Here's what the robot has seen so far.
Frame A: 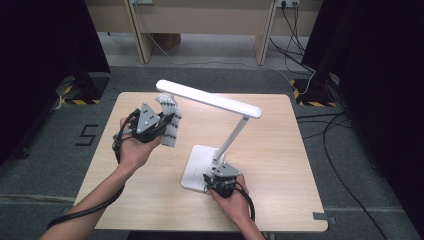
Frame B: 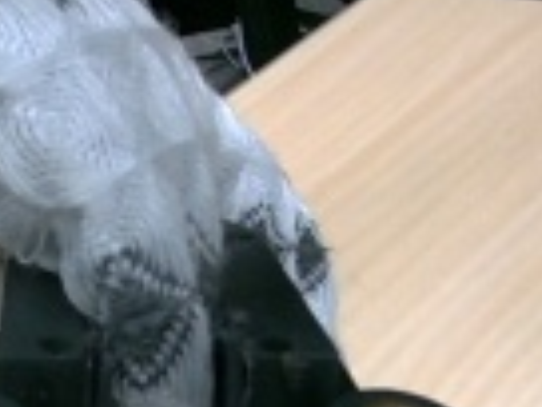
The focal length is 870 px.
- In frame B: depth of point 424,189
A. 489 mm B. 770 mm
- A.
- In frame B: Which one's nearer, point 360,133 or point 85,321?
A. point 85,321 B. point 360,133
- A.
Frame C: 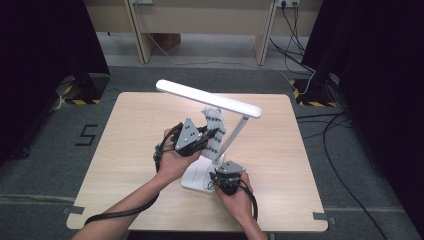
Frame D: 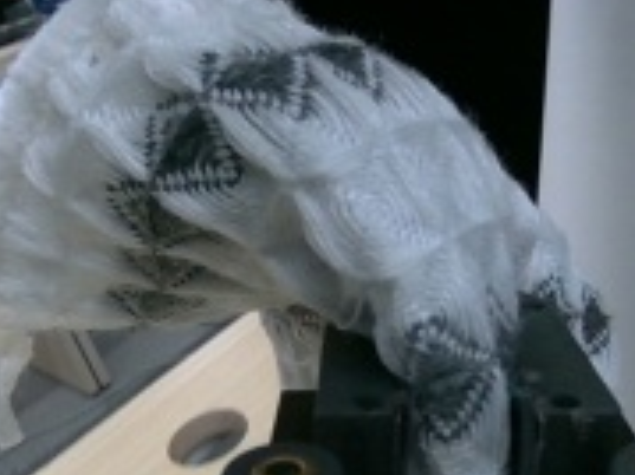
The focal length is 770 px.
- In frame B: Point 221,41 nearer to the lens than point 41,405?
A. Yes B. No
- B.
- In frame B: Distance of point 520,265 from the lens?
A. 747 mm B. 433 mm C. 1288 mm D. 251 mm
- B.
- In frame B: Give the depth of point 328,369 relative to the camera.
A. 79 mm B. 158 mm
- A.
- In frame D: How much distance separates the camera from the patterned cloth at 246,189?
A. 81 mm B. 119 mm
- A.
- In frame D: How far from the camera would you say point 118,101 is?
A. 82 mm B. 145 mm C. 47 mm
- A.
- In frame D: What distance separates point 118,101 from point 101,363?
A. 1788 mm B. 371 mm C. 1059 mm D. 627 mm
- A.
